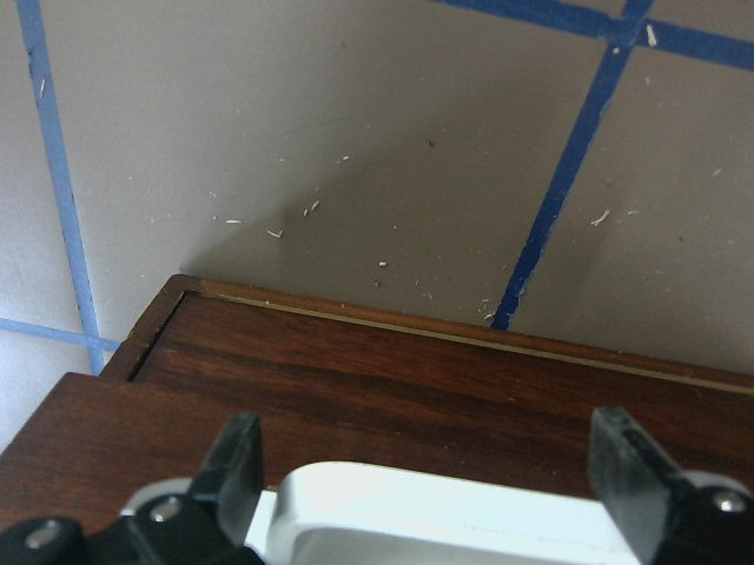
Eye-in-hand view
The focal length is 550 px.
do i go right to grab the drawer at 389,390? Answer in JSON. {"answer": false}
Camera-to-drawer at 389,390 range (m)? Answer in JSON. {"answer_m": 0.267}
